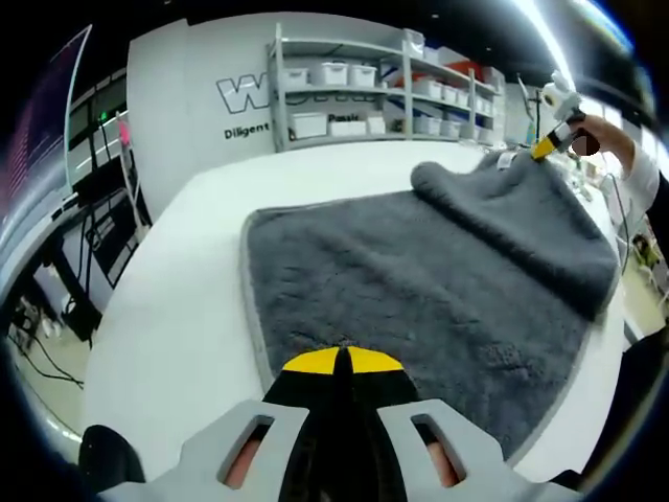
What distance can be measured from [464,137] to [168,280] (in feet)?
13.483

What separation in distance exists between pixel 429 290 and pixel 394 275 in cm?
3.2

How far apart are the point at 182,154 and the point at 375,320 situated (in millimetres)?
2686

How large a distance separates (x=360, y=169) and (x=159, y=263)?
0.458 metres

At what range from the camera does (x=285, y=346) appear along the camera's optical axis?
0.129m

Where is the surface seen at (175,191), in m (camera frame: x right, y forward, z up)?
(-1.880, 1.983, 0.678)

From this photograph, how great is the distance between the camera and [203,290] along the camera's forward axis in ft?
0.581

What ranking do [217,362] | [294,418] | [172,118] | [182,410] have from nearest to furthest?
[294,418], [182,410], [217,362], [172,118]

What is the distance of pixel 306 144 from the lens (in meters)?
2.117

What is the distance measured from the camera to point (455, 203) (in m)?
0.274

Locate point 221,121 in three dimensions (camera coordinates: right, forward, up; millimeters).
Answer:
(-1311, 1919, 1440)

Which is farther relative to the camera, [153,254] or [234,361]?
[153,254]

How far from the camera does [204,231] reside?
28.4cm

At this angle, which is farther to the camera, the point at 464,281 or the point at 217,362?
the point at 464,281

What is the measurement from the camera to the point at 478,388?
9.0 cm

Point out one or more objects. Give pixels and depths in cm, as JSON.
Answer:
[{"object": "grey towel", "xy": [418, 282], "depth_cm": 17.1}, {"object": "shelving", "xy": [355, 94], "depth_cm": 243.1}, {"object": "white counter", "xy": [178, 303], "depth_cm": 16.1}]

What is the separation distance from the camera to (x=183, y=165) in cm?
190.8

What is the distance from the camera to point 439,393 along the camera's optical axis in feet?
0.306
